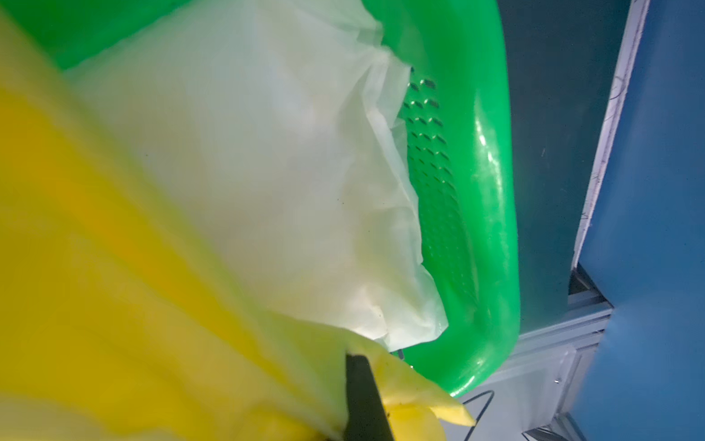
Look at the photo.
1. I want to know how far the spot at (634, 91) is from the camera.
27.6 centimeters.
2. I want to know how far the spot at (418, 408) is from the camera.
14.6 centimeters.
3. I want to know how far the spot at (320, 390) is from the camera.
7.7 centimeters.
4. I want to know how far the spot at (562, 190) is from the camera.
25.8 centimeters.
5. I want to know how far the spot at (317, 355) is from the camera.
9.0 centimeters.
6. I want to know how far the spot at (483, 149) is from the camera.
12.5 centimeters.
